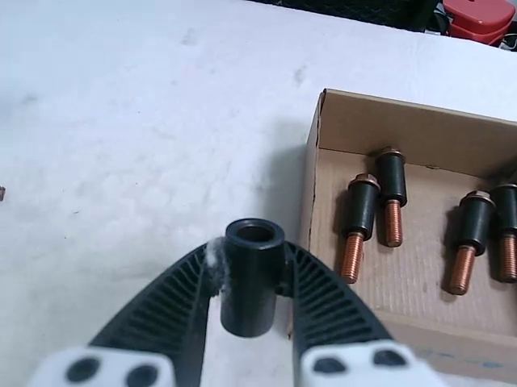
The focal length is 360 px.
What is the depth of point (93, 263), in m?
0.211
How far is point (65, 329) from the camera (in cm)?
18.7
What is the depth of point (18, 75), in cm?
30.6
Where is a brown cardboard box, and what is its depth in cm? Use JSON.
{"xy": [404, 121], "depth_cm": 23.9}
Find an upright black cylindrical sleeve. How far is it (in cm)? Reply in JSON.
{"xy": [252, 285], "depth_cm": 11.9}
